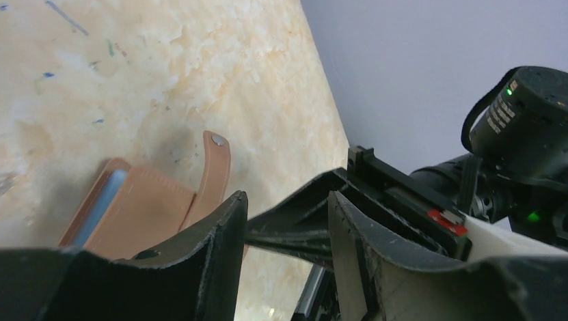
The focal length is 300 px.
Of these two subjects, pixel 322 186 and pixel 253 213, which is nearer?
pixel 322 186

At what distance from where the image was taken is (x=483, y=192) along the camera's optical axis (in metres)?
0.20

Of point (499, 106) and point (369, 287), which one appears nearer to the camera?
point (369, 287)

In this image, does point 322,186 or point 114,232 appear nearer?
point 114,232

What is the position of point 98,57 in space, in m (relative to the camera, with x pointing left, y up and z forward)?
(0.119, 0.066, 0.188)

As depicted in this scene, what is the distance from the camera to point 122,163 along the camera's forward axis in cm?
19.2

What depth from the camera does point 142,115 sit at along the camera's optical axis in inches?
8.24

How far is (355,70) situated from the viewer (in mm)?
569

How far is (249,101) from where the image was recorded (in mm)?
319

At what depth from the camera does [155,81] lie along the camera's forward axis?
8.74 inches

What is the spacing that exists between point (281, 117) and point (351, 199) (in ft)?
0.66

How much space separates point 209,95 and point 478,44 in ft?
1.48

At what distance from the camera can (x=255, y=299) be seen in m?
0.28

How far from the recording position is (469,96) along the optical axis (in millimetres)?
514

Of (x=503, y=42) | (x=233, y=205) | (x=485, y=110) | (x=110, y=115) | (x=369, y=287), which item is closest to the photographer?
(x=369, y=287)

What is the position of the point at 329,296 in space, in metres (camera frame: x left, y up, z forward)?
(-0.060, -0.178, 0.386)

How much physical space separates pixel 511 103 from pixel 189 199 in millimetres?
221

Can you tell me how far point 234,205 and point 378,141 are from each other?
1.842 ft

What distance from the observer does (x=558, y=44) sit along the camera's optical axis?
16.93 inches

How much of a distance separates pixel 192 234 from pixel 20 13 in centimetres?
16.5

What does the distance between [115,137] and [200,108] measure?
8.1 cm

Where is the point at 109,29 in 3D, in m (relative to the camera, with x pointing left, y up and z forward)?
(0.117, 0.088, 0.197)

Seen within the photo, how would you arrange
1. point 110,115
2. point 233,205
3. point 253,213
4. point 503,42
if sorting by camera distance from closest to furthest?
point 233,205 → point 110,115 → point 253,213 → point 503,42
